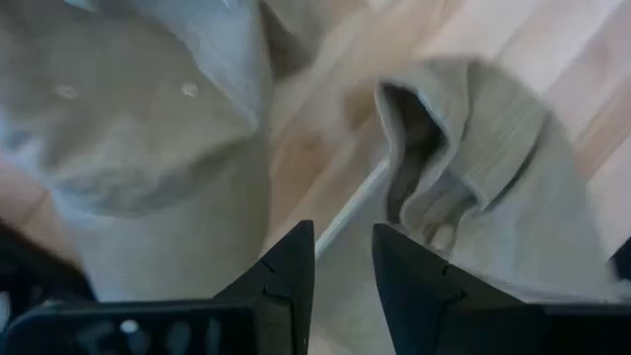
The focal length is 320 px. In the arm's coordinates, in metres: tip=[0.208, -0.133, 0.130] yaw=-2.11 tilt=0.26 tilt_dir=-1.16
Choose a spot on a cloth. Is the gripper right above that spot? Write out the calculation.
Cloth: pixel (487, 201)
Spot straight below the gripper: (304, 180)
Error right in the image ≈ 0.136 m
Error up in the image ≈ -0.015 m
Image right, in the arm's axes = (cos(yaw), sin(yaw)) = (cos(-2.11), sin(-2.11)) = (-0.513, -0.858)
Image up, in the arm's axes = (-sin(yaw), cos(yaw)) = (0.858, -0.513)
Move = error right × image right + error up × image up = 0.136 × (-0.513, -0.858) + (-0.015) × (0.858, -0.513) = (-0.083, -0.109) m
New position = tip + move = (0.208, -0.133) + (-0.083, -0.109) = (0.125, -0.242) m
Distance to move = √((-0.083)² + (-0.109)²) = 0.137 m
Lined up (within 0.02 m)? 0.137 ≥ 0.02, so no
